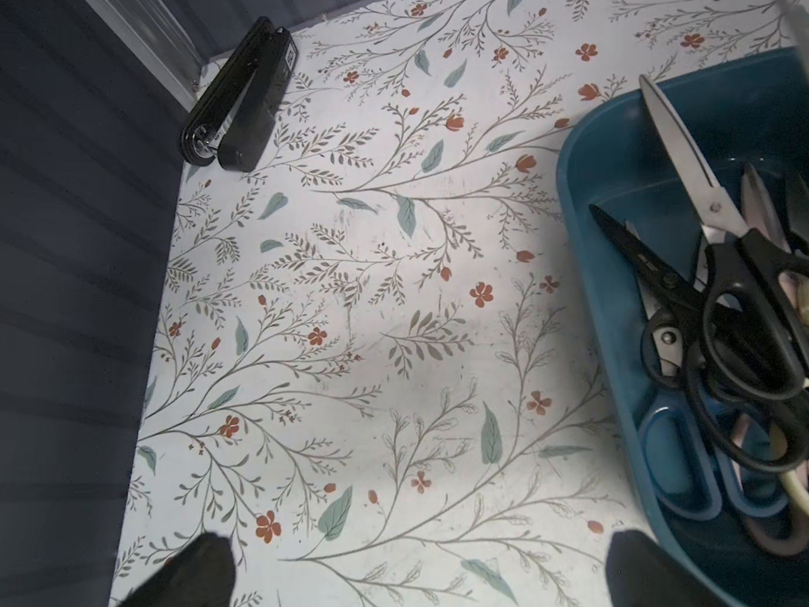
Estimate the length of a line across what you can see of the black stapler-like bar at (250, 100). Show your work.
True span ≈ 6.3 cm
Edges: (212, 82), (275, 113)
Span in pixels = √((275 - 212)² + (113 - 82)²) = 70 px
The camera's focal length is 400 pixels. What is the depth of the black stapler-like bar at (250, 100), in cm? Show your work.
Depth = focal length · true span / span in pixels = 400 · 6.3 / 70 = 36.0 cm
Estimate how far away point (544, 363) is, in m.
0.255
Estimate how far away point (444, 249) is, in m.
0.302
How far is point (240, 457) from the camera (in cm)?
29.2
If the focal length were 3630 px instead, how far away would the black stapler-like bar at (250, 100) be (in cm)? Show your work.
Depth = focal length · true span / span in pixels = 3630 · 6.3 / 70 = 326.7 cm
